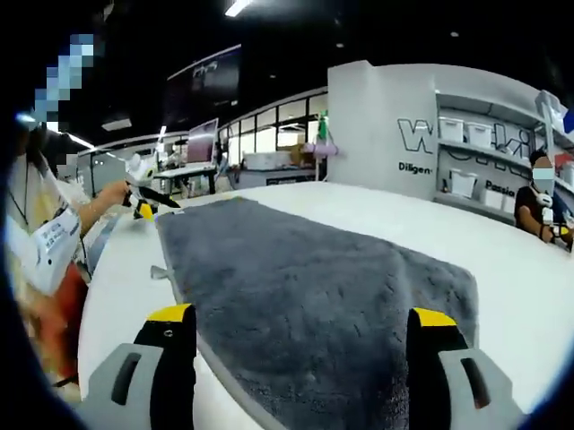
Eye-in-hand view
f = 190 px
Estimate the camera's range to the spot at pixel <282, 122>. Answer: Somewhere near 431.6 centimeters.
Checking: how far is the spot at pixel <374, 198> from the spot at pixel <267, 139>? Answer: ~481.4 centimeters
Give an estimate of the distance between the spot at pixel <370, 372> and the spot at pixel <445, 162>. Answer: Straight line: 264.3 centimeters.
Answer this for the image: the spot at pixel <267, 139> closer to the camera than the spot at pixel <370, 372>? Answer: No.
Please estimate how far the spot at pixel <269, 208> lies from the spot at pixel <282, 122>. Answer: Approximately 454.8 centimeters.
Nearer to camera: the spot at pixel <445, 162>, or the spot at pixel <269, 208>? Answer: The spot at pixel <269, 208> is in front.
